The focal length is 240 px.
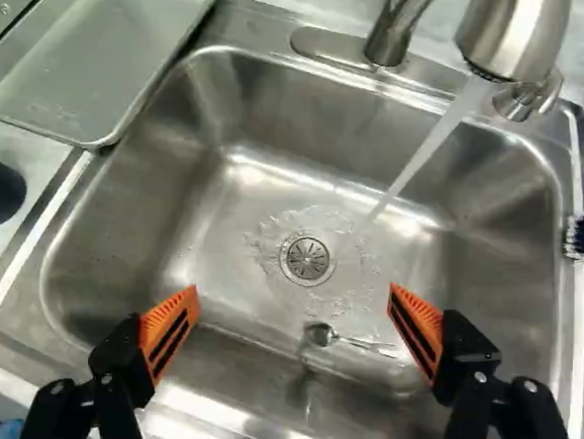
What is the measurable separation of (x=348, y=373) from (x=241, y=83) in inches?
20.48

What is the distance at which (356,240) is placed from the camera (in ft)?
1.634

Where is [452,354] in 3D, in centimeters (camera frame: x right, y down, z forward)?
(7.5, 6.3, 10.9)

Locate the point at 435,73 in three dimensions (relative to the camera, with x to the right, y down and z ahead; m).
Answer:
(0.206, -0.208, 0.360)

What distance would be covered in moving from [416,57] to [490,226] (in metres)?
0.279

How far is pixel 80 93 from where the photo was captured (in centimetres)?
31.8

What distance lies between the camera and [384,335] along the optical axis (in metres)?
0.434

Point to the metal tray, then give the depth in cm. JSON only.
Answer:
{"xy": [90, 64], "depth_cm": 33.7}

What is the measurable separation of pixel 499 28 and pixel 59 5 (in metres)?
0.553

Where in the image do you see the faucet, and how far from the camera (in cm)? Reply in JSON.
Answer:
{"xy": [393, 29], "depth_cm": 30.0}

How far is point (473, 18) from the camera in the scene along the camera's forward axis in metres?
0.129

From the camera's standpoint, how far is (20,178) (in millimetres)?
271

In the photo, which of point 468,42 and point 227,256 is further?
point 227,256

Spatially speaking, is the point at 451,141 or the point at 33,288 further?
the point at 451,141

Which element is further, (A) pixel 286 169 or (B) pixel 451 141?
(A) pixel 286 169

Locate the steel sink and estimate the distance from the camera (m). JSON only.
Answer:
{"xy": [231, 25], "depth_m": 0.378}

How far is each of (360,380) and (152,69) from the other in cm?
57.8

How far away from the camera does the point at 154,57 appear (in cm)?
34.5

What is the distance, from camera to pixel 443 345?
11.3cm

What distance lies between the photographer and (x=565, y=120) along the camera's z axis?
34.7 centimetres

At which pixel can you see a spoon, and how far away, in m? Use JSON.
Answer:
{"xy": [320, 333], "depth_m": 0.438}
